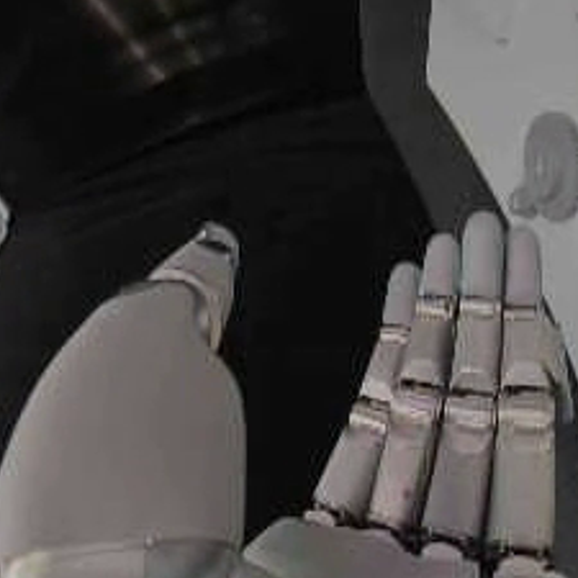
From the look of it, pixel (145,11) is 103 centimeters from the camera.
Comparing pixel (181,78) with pixel (86,186), the object at greater depth is pixel (86,186).
The depth of pixel (183,188) exceeds that of pixel (255,342) by 36 centimeters.
In the real scene, pixel (181,78) and pixel (255,342) are separated by 90 centimeters, point to point.
Pixel (335,150) lies at a distance from pixel (86,186) of about 113 centimeters.
The distance between the lens and pixel (32,350) is 104 centimeters.
